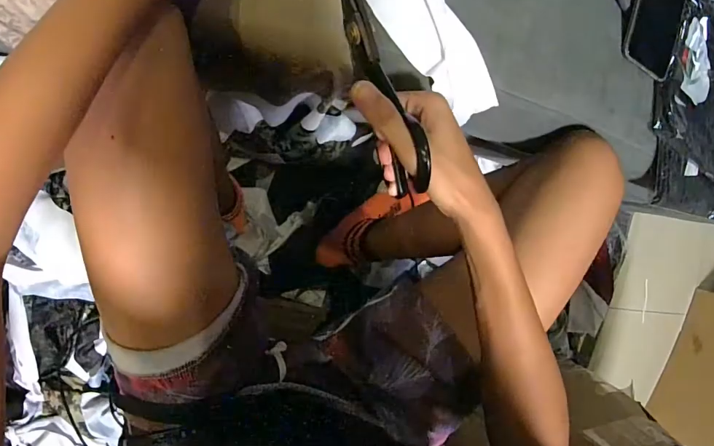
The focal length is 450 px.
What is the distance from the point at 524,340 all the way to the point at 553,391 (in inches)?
2.19

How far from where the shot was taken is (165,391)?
1.060 ft

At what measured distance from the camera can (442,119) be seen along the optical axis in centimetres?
31.1

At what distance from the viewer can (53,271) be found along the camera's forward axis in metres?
0.534

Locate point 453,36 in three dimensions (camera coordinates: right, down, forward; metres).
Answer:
(0.089, -0.156, 0.355)

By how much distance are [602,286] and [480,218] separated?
81.2 centimetres

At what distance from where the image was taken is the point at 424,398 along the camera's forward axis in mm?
433

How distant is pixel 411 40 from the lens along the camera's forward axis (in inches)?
13.82

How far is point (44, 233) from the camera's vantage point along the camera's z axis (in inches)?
20.05

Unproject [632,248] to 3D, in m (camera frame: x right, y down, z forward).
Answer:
(0.765, 0.078, 1.057)

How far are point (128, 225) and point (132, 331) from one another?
0.087m

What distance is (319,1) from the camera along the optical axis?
0.319 m

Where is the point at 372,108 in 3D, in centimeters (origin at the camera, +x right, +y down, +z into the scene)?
(1.1, -7.5, 28.9)

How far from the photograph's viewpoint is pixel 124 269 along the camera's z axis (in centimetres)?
27.8

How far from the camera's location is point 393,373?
43.9 centimetres
